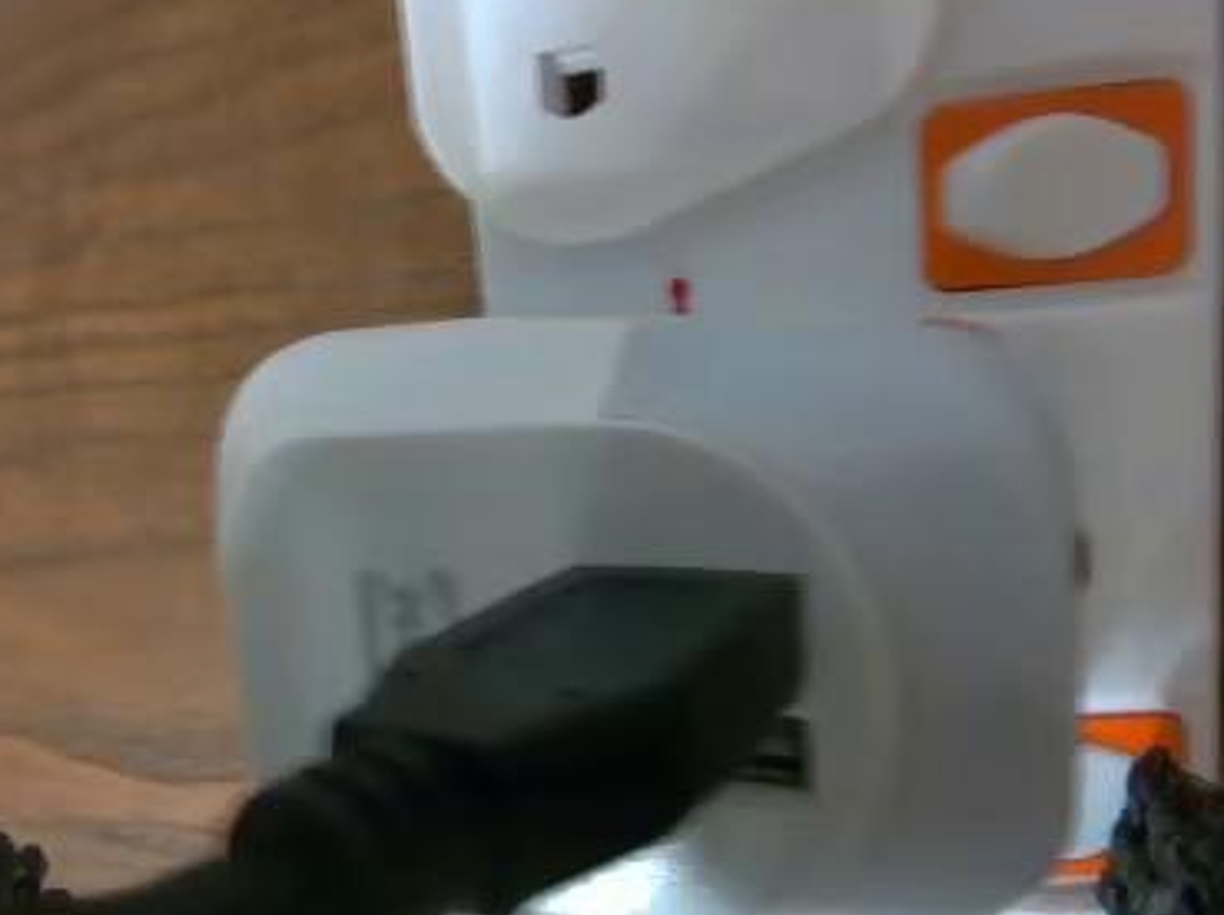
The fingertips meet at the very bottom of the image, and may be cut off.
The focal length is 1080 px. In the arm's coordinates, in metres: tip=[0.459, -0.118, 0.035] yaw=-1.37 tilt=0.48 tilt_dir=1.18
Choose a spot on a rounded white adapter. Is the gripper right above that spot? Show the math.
Rounded white adapter: at (459, 455)
Spot straight below the gripper: (680, 715)
Gap right in the picture: about 0.001 m
Gap up in the picture: about 0.041 m
Picture right, in the arm's axes = (cos(yaw), sin(yaw)) = (cos(-1.37), sin(-1.37)) = (0.199, -0.980)
Picture up, in the arm's axes = (-sin(yaw), cos(yaw)) = (0.980, 0.199)
Move = gap right * picture right + gap up * picture up = 0.001 * (0.199, -0.980) + 0.041 * (0.980, 0.199) = (0.040, 0.007) m
New position = tip + move = (0.459, -0.118) + (0.040, 0.007) = (0.499, -0.111) m
Distance to move = sqrt(0.040^2 + 0.007^2) = 0.041 m
Lined up (within 0.02 m)? 0.041 >= 0.02, so no
